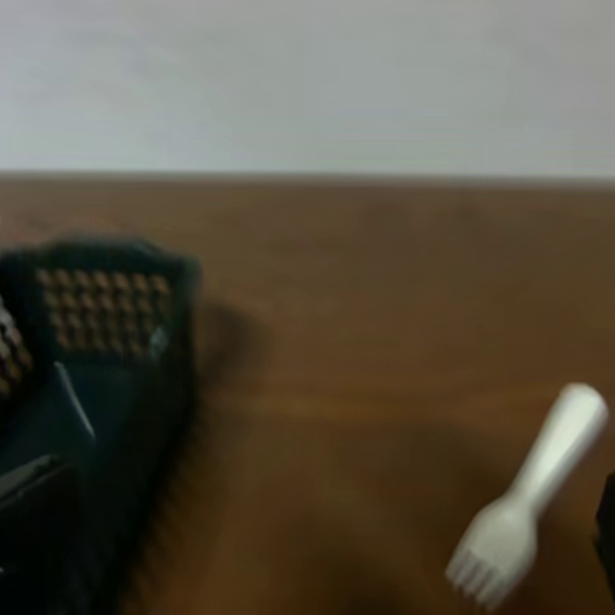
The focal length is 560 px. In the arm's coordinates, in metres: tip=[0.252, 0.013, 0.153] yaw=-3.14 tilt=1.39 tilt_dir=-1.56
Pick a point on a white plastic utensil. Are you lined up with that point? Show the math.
White plastic utensil: at (497, 547)
Going straight down, the gripper lands: below the image
Error right in the image ≈ 0.066 m
Error up in the image ≈ 0.090 m
Image right, in the arm's axes = (cos(yaw), sin(yaw)) = (cos(-3.14), sin(-3.14)) = (-1.000, -0.002)
Image up, in the arm's axes = (-sin(yaw), cos(yaw)) = (0.002, -1.000)
Move = error right × image right + error up × image up = 0.066 × (-1.000, -0.002) + 0.090 × (0.002, -1.000) = (-0.066, -0.090) m
Target = tip + move = (0.252, 0.013) + (-0.066, -0.090) = (0.186, -0.077) m
Length of the move = √((-0.066)² + (-0.090)²) = 0.112 m
Lined up (within 0.02 m)? 0.112 ≥ 0.02, so no
